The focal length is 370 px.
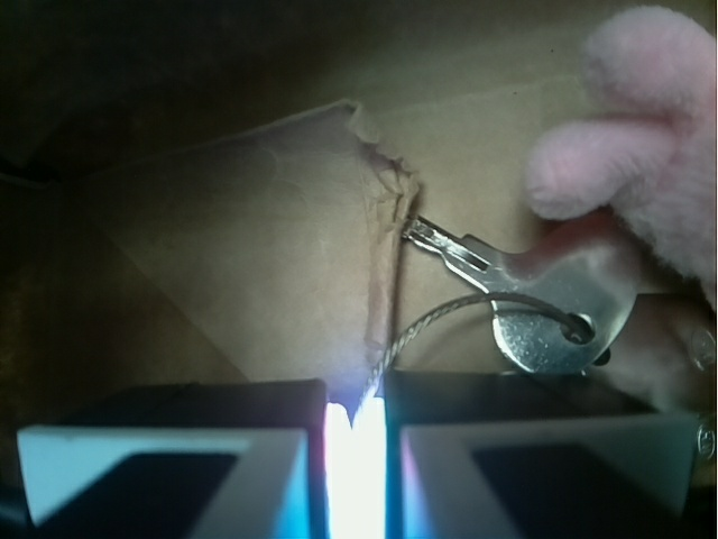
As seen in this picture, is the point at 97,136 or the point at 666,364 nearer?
the point at 666,364

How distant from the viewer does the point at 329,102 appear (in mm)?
85

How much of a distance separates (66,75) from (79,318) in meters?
0.058

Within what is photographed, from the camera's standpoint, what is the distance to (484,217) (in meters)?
0.074

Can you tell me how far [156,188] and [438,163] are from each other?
0.069 metres

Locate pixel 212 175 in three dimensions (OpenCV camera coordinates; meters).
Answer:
(-0.031, -0.024, 0.089)

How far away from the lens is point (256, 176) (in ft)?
0.283

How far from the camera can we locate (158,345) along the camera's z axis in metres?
0.085

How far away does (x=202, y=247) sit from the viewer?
87mm

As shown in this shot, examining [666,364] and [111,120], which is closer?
[666,364]

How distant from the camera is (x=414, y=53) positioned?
0.268 feet

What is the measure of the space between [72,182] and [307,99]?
7.0 cm

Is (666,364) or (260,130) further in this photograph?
(260,130)

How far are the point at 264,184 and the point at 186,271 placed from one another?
1.08 inches

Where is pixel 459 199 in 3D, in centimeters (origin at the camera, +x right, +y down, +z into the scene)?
(2.4, -1.6, 7.6)

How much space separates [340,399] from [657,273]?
6.6cm

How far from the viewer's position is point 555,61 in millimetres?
75

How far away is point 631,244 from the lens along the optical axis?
0.220 feet

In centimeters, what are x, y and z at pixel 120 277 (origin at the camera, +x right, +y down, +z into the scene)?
(-5.5, 0.1, 9.1)

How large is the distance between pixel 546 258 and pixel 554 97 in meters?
0.035

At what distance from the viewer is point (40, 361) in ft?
0.299
